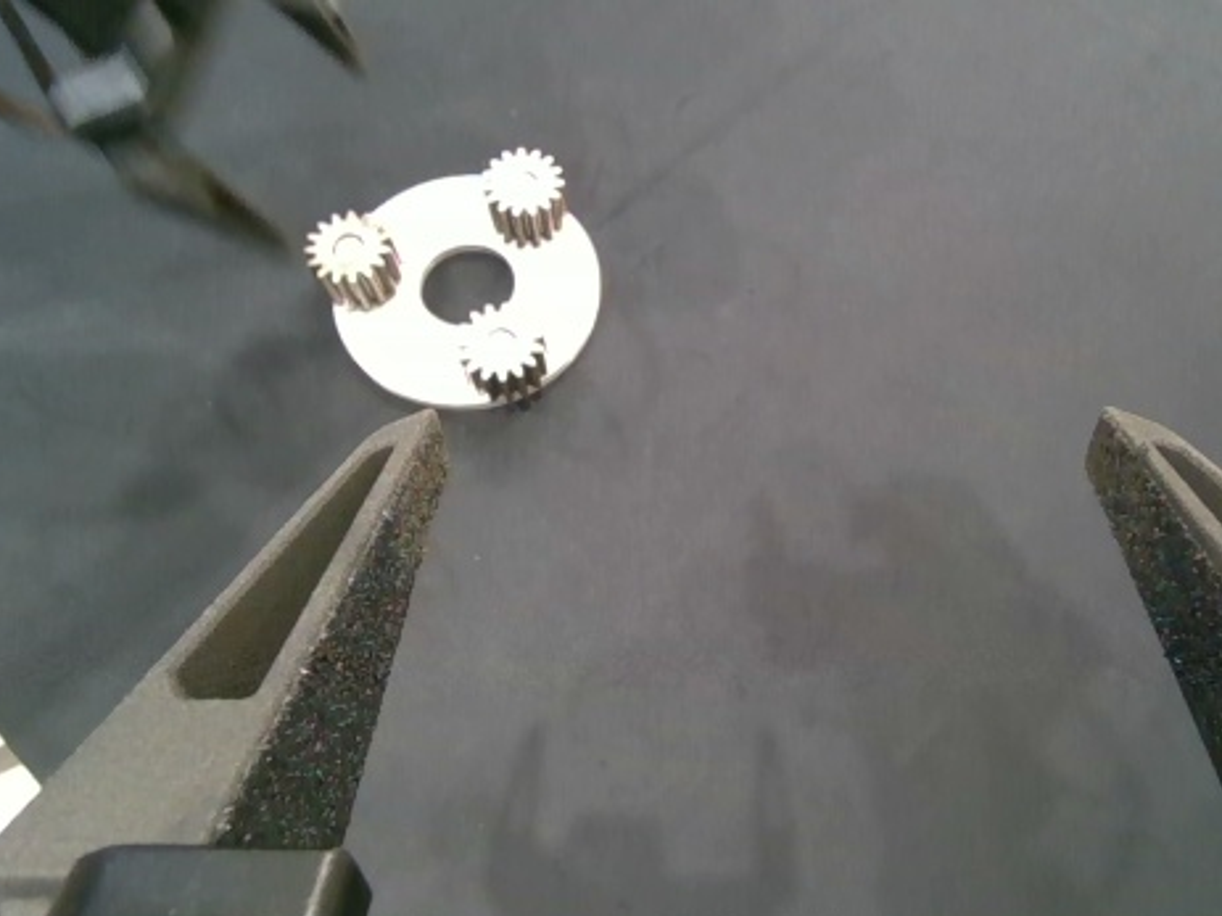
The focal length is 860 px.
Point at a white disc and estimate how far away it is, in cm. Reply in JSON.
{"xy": [402, 341], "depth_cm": 43.9}
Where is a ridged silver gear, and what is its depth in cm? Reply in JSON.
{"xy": [502, 355], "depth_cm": 40.9}
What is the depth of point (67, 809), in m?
0.067
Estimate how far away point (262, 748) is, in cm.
7.2
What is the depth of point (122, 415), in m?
0.424
